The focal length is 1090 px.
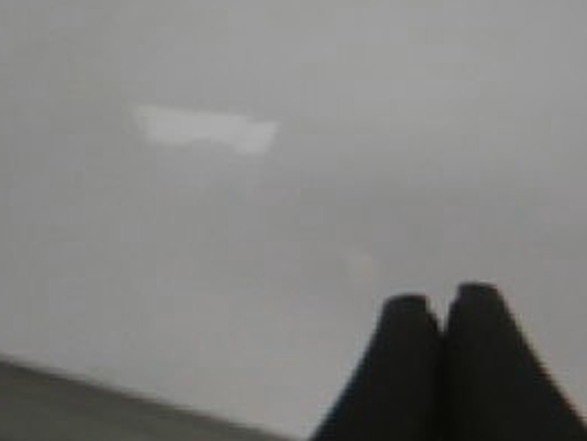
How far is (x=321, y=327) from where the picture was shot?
0.759 ft

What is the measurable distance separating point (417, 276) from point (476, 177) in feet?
0.08

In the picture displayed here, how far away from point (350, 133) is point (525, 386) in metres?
0.15

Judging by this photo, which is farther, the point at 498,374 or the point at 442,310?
the point at 442,310

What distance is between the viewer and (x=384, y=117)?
0.784ft

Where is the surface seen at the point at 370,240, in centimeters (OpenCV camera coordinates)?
(1.6, 0.4, 23.4)

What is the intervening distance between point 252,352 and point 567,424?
6.00 inches

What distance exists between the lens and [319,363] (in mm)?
229

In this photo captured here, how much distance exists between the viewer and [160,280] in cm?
25.2

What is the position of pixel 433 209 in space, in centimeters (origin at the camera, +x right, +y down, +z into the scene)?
(2.9, -0.2, 23.1)

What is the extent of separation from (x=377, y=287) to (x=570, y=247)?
0.134 ft

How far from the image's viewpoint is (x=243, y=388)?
0.770ft

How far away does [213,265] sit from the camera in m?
0.25

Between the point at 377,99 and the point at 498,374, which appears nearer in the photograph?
the point at 498,374

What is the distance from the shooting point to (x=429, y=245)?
0.752 ft

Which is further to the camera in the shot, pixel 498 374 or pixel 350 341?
pixel 350 341

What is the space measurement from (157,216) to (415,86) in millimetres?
66

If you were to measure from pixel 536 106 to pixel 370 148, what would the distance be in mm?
38

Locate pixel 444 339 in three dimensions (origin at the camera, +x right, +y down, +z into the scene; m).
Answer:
(0.014, 0.011, 0.104)

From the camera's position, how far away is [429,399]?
0.09 meters

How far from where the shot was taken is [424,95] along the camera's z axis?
9.26 inches
